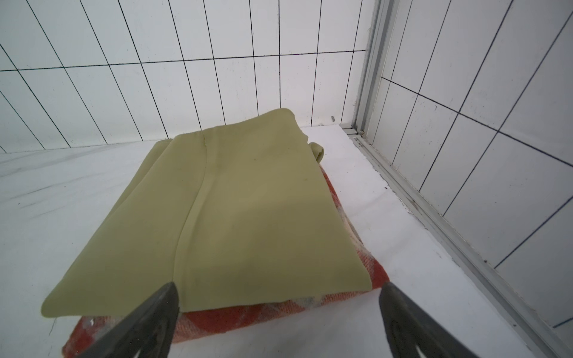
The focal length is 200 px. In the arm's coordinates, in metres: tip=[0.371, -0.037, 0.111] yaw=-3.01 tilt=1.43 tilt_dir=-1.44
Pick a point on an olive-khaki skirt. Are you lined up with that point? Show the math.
Olive-khaki skirt: pixel (232, 217)
Where the gripper would land if lowered vertically: below the image
Gap right in the image ≈ -0.040 m
Gap up in the image ≈ 0.071 m
Image right, in the arm's axes = (cos(yaw), sin(yaw)) = (cos(-3.01), sin(-3.01)) = (-0.991, -0.131)
Image up, in the arm's axes = (-sin(yaw), cos(yaw)) = (0.131, -0.991)
Move = gap right · image right + gap up · image up = -0.040 · (-0.991, -0.131) + 0.071 · (0.131, -0.991) = (0.049, -0.065) m
Goal = tip + move = (0.371, -0.037) + (0.049, -0.065) = (0.420, -0.102) m
Length of the move = √(0.049² + (-0.065)²) = 0.081 m
Lined up (within 0.02 m)? 0.081 ≥ 0.02, so no
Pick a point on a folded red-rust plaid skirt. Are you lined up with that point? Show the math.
Folded red-rust plaid skirt: pixel (247, 316)
Where the gripper would land if lowered vertically: below the image
Gap right in the image ≈ -0.026 m
Gap up in the image ≈ 0.022 m
Image right, in the arm's axes = (cos(yaw), sin(yaw)) = (cos(-3.01), sin(-3.01)) = (-0.991, -0.131)
Image up, in the arm's axes = (-sin(yaw), cos(yaw)) = (0.131, -0.991)
Move = gap right · image right + gap up · image up = -0.026 · (-0.991, -0.131) + 0.022 · (0.131, -0.991) = (0.029, -0.018) m
Goal = tip + move = (0.371, -0.037) + (0.029, -0.018) = (0.400, -0.055) m
Length of the move = √(0.029² + (-0.018)²) = 0.034 m
Lined up (within 0.02 m)? 0.034 ≥ 0.02, so no
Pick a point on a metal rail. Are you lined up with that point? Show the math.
Metal rail: pixel (433, 217)
Where the gripper would land if lowered vertically: below the image
Gap right in the image ≈ 0.233 m
Gap up in the image ≈ 0.175 m
Image right, in the arm's axes = (cos(yaw), sin(yaw)) = (cos(-3.01), sin(-3.01)) = (-0.991, -0.131)
Image up, in the arm's axes = (-sin(yaw), cos(yaw)) = (0.131, -0.991)
Move = gap right · image right + gap up · image up = 0.233 · (-0.991, -0.131) + 0.175 · (0.131, -0.991) = (-0.208, -0.204) m
Goal = tip + move = (0.371, -0.037) + (-0.208, -0.204) = (0.163, -0.241) m
Length of the move = √((-0.208)² + (-0.204)²) = 0.291 m
Lined up (within 0.02 m)? 0.291 ≥ 0.02, so no
